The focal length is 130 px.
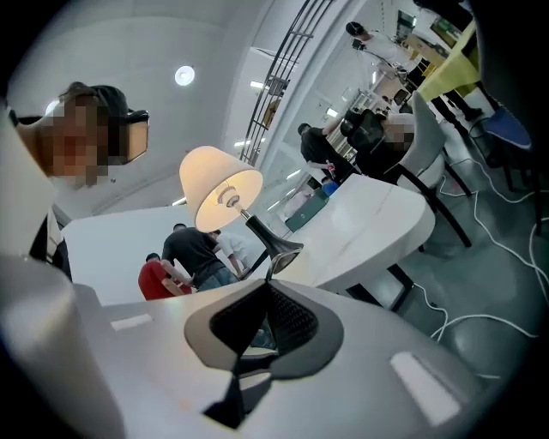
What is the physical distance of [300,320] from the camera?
0.070m

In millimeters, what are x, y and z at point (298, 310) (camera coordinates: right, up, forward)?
(17, -64, 73)

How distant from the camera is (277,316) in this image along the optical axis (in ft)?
0.286

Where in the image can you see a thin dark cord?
(269,264)

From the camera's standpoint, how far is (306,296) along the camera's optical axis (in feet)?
0.263

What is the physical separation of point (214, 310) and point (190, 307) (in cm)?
1.4

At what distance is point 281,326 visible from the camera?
0.081 metres

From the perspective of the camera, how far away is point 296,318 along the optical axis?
7.3cm

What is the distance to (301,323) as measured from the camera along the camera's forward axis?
6.9 centimetres

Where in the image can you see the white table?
(377, 224)

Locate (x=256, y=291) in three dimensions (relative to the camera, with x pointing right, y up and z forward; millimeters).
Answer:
(-12, -62, 93)

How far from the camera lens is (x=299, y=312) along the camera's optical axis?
7.2cm

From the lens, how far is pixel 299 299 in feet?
0.253
